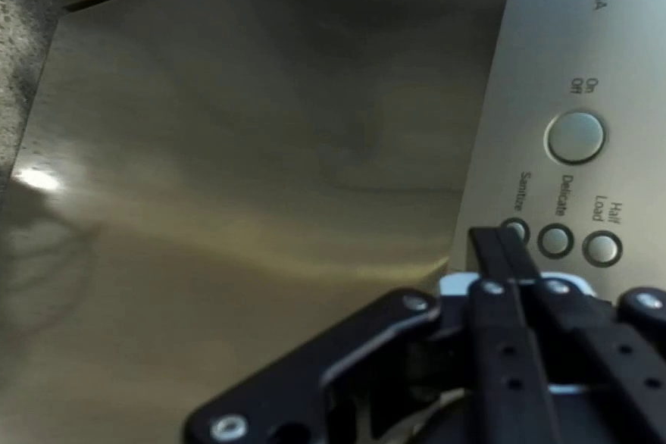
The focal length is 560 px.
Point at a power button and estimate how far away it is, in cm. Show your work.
Pixel: (576, 136)
Edge pixels: (546, 136), (604, 140)
Size in pixels = √((604 − 546)² + (140 − 136)²) = 58 px
Physical size ≈ 2.2 cm
Distance from the camera = focal length × physical size / size in pixels = 560 × 2.2 / 58 = 21.2 cm
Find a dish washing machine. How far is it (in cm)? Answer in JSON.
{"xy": [248, 144], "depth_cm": 37.6}
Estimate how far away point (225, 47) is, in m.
0.419
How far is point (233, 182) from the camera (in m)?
0.377
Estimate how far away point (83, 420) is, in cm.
43.4
